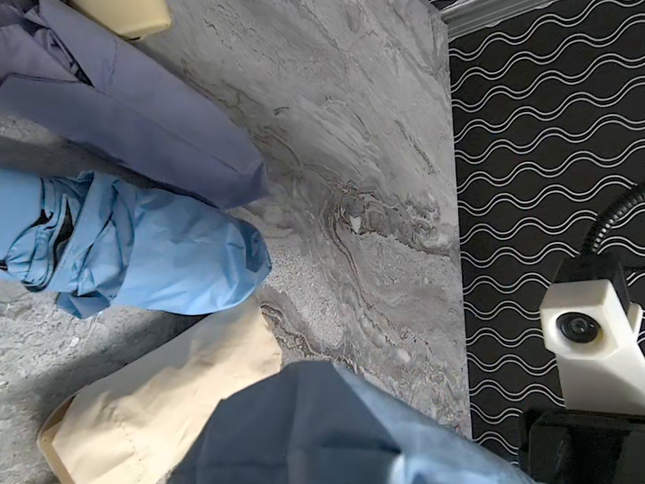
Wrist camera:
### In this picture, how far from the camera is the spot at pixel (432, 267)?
about 0.691 m

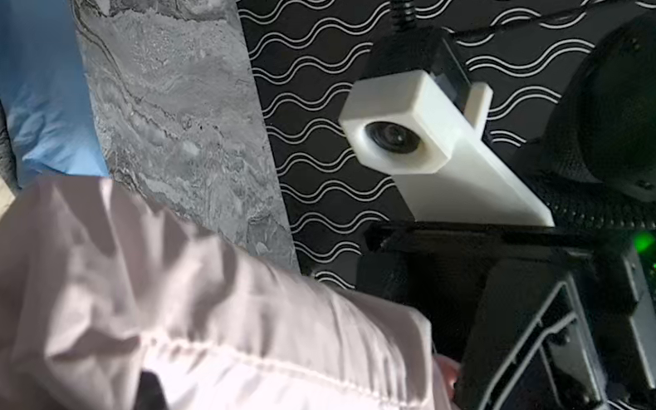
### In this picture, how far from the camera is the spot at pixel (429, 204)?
about 0.268 m

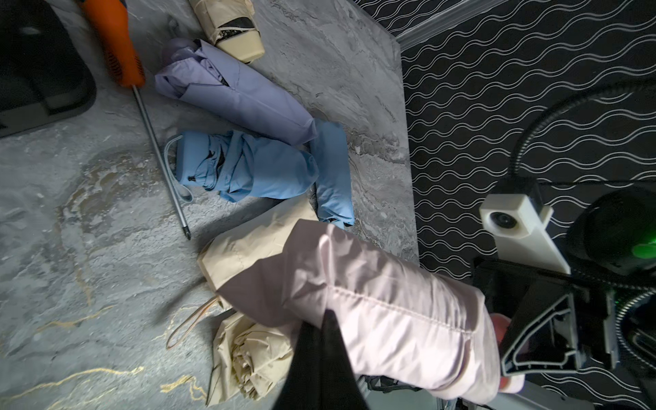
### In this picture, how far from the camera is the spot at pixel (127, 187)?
about 0.214 m

